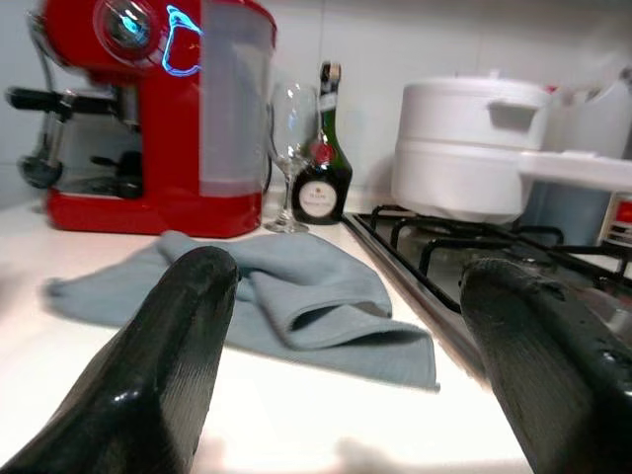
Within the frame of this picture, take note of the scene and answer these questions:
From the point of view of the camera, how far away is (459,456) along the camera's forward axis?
0.577ft

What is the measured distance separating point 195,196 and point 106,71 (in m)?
0.17

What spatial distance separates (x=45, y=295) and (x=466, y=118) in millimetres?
457

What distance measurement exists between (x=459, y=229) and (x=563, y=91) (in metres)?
0.37

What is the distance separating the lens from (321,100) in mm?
607

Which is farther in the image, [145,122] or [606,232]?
[606,232]

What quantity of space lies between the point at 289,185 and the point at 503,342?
1.675 ft

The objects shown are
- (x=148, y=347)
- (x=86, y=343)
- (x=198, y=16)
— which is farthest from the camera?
(x=198, y=16)

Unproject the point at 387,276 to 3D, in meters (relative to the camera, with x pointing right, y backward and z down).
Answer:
(0.074, -0.400, 0.047)

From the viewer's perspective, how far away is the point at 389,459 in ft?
0.56

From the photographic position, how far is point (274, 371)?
0.22 m

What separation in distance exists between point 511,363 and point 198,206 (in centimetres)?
44.9

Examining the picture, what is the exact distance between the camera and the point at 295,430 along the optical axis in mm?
182

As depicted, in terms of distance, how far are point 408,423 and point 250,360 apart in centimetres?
9.3

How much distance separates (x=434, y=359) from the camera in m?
0.24

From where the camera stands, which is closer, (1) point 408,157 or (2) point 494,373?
(2) point 494,373

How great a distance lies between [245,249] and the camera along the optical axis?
32.6cm

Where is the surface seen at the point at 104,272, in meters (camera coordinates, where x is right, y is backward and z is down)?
(-0.170, -0.320, 0.034)

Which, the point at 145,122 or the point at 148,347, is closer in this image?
the point at 148,347

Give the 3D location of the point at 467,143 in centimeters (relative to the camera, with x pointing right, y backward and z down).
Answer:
(18.5, -47.7, -10.5)

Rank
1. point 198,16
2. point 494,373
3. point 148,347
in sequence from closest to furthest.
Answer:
point 148,347, point 494,373, point 198,16

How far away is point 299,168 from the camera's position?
568 mm

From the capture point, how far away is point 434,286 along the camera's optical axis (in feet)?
1.10
